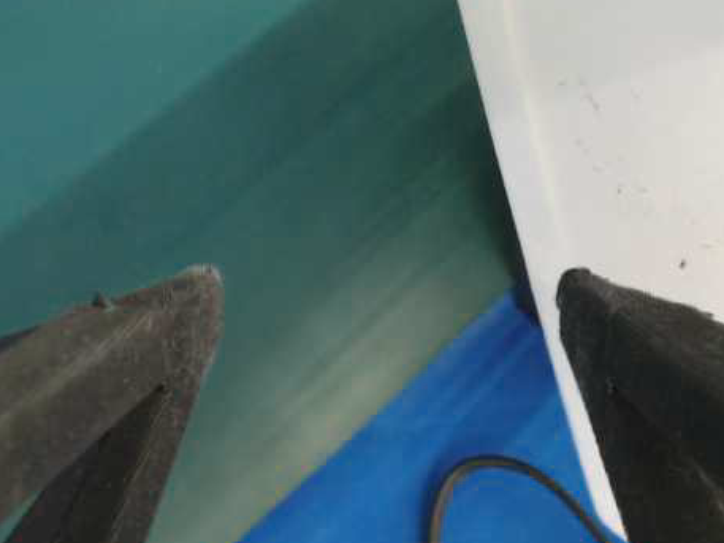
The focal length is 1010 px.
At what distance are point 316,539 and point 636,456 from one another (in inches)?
7.56

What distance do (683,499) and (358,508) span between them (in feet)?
0.640

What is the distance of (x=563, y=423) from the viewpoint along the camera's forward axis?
32.4cm

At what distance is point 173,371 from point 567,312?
64 millimetres

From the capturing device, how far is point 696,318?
0.428 ft

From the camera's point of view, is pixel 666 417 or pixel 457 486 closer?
pixel 666 417

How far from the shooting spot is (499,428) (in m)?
0.325

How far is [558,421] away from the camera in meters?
0.324

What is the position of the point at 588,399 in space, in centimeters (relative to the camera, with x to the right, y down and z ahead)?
(3.5, 2.0, 15.4)

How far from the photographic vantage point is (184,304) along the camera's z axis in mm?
144

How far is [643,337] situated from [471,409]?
0.677 feet

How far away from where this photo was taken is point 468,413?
32.9cm

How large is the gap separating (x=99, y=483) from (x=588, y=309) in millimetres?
74

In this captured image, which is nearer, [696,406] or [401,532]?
[696,406]

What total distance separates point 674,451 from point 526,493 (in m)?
0.185

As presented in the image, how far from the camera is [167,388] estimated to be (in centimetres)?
14.4

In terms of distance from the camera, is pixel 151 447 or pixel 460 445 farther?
pixel 460 445

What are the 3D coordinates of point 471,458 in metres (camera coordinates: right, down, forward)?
(0.034, 0.059, 0.316)

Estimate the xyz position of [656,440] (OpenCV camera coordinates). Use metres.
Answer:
(0.040, 0.023, 0.136)

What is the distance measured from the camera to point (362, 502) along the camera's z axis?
0.316 meters

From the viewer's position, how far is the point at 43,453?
10.2cm
